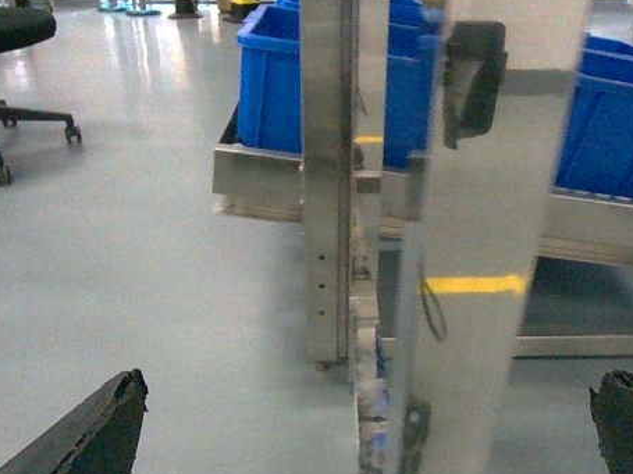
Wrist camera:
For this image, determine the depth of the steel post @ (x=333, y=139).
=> The depth is 718 millimeters.
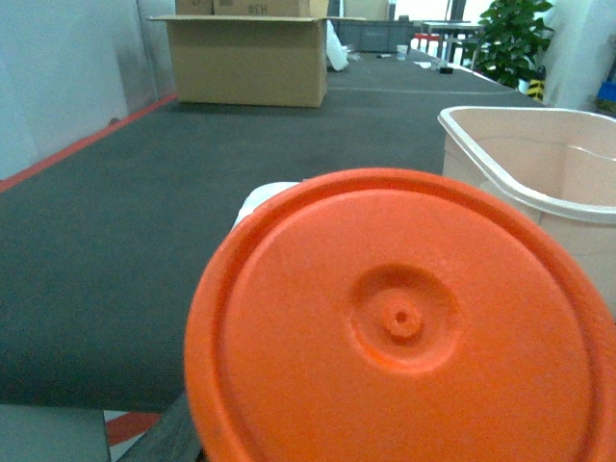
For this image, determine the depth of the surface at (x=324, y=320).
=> The depth is 72 millimeters.
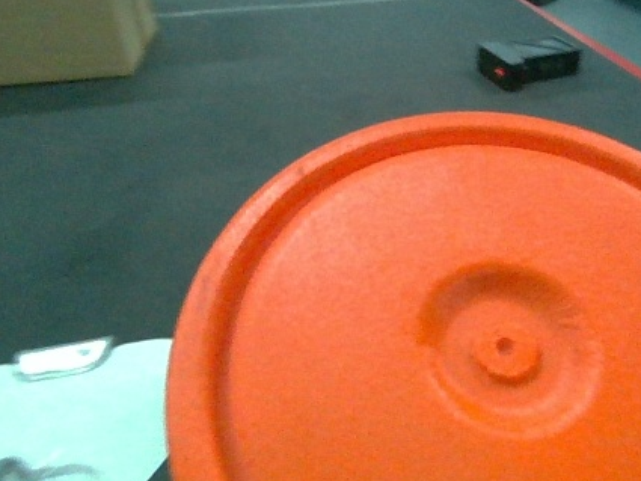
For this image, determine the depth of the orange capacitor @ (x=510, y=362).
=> The depth is 73 millimeters.
